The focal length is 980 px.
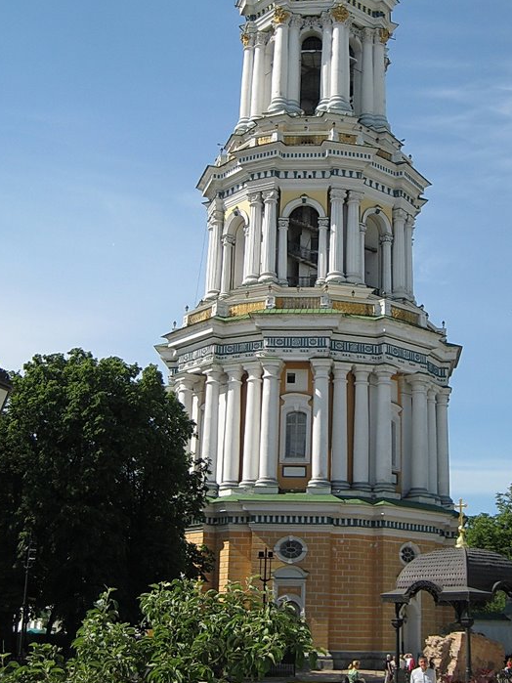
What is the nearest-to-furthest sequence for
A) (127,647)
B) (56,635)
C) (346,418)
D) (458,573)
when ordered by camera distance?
(127,647) → (458,573) → (56,635) → (346,418)

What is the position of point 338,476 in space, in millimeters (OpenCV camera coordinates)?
(3204, 5211, 38033)

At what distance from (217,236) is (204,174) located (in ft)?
10.6

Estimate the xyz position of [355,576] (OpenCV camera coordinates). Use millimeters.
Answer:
(3695, 8699, 36645)

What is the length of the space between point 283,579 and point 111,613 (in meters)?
28.2

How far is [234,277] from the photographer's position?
44068mm

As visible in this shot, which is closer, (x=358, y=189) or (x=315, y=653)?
(x=315, y=653)

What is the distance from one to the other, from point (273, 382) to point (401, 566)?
855 cm

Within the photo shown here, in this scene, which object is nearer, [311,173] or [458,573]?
[458,573]

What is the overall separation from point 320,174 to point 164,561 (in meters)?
18.3

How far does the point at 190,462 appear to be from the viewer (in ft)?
115

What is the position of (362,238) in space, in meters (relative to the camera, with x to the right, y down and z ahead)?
(4.58, -4.43, 41.95)

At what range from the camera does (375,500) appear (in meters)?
37.6

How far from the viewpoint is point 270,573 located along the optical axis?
36598mm

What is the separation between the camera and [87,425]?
30817mm

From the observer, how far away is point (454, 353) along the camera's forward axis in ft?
144

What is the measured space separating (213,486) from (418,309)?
11.9 metres

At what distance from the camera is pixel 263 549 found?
120ft

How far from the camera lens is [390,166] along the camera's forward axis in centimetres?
4337

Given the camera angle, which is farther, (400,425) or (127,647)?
(400,425)

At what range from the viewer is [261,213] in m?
42.2

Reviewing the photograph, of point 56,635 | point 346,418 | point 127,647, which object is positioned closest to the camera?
point 127,647

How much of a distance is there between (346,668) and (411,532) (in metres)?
5.79
